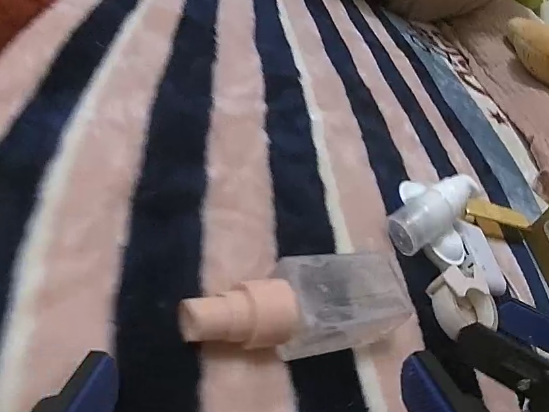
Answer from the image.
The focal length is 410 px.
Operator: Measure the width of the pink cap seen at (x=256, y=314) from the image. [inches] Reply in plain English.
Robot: I'd put it at 0.8 inches.
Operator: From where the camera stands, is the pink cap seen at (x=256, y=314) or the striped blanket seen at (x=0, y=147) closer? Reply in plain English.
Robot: Going with the pink cap.
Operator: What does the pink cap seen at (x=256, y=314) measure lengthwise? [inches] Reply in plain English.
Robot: 1.6 inches or so.
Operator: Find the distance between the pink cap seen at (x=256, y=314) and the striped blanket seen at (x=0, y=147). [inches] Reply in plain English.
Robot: 5.4 inches or so.
